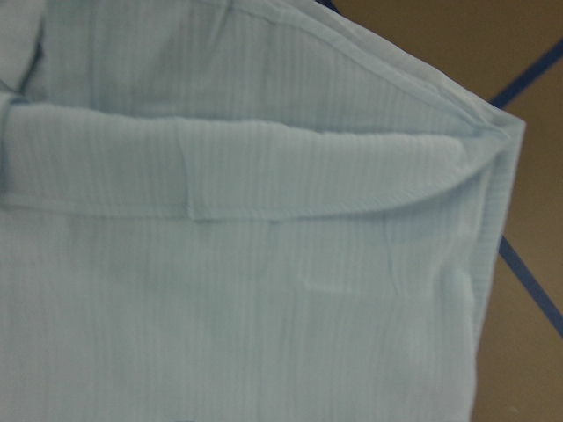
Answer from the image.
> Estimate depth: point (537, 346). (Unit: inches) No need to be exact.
Roughly 11 in.
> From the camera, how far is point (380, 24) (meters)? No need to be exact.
Roughly 0.26 m.
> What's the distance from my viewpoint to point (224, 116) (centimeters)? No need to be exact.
Roughly 26 cm.
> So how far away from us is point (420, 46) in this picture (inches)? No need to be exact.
Roughly 10 in.
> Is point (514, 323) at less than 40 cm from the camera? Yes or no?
Yes.
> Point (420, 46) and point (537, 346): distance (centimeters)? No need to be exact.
Roughly 23 cm.
